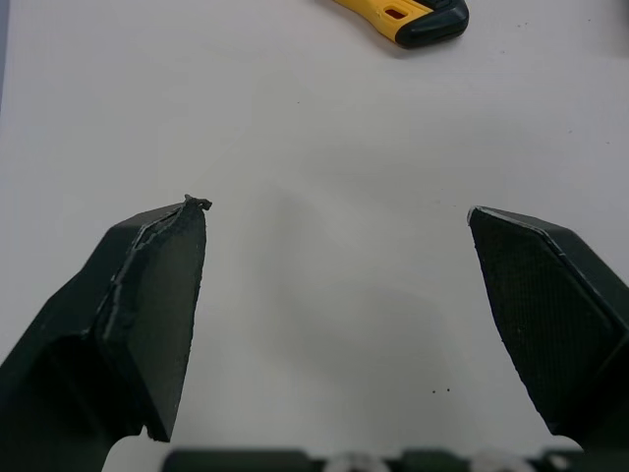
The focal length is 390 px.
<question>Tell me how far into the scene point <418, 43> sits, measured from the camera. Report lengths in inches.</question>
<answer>Somewhere near 7.5 in.</answer>
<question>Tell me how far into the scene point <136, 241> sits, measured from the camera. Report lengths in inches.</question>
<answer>Somewhere near 2.5 in.</answer>
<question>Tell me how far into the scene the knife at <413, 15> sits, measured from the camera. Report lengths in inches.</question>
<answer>Somewhere near 7.5 in.</answer>
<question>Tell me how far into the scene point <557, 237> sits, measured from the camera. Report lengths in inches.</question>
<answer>Somewhere near 2.7 in.</answer>
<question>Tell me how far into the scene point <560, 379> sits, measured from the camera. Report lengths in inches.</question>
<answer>Somewhere near 2.6 in.</answer>
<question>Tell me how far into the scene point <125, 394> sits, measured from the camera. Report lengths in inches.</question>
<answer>Somewhere near 2.3 in.</answer>
